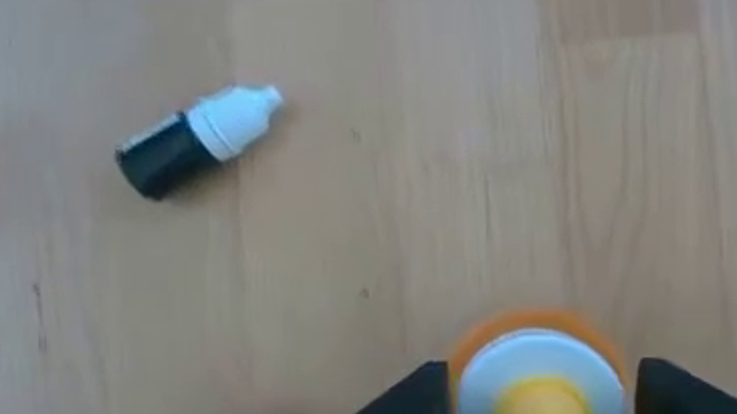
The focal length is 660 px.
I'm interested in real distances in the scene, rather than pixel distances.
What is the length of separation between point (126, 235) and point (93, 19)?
0.226 ft

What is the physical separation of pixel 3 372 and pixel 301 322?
3.69 inches

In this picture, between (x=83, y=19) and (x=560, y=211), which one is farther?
(x=83, y=19)

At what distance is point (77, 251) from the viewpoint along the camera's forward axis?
0.697 ft

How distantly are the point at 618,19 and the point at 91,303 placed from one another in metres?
0.18

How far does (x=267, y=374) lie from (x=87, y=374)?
2.18 inches

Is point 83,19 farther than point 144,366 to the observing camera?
Yes

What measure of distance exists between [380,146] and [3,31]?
0.414ft

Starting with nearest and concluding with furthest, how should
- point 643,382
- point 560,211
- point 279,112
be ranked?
point 643,382 < point 560,211 < point 279,112

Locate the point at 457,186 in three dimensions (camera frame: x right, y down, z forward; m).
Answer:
(0.027, -0.006, 0.192)

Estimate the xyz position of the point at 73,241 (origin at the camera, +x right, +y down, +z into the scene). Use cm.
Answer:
(-8.8, 1.1, 21.3)

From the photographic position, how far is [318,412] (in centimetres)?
19.0

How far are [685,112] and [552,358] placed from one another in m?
0.12

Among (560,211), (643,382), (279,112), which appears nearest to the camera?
(643,382)

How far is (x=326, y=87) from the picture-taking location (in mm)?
205

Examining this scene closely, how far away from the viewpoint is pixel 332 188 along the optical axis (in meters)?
0.20

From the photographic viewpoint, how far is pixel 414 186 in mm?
195

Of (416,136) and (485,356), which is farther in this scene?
(416,136)

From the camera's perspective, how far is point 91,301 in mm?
209

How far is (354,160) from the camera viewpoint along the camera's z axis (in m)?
0.20

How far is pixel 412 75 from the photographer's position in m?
0.20

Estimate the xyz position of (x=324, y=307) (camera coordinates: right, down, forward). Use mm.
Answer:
(-12, 30, 194)

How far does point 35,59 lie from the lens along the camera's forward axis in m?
0.23
